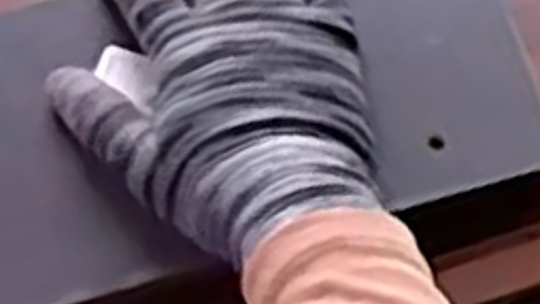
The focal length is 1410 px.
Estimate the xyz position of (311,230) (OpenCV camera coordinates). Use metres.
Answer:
(0.015, 0.028, 0.511)

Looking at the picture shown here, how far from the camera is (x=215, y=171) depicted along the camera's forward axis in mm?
546

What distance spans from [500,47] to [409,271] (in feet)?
0.497

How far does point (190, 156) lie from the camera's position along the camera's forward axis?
1.806 feet

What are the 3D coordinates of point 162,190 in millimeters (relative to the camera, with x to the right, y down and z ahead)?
(-42, 15, 557)

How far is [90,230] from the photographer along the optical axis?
583 mm

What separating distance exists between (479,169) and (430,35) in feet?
0.207

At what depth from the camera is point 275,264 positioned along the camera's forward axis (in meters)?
0.508

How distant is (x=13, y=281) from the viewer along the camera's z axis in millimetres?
574

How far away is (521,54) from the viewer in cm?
61.1

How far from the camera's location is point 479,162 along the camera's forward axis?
0.592 meters

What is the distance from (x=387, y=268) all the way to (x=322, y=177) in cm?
5.2

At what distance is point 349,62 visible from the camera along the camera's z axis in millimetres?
586

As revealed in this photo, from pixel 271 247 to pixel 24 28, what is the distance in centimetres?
17.4

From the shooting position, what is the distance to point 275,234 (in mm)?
512

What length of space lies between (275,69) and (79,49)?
0.097m

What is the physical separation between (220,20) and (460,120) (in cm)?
11.1

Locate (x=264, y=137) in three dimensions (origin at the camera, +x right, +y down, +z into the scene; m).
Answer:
(-0.002, -0.006, 0.549)
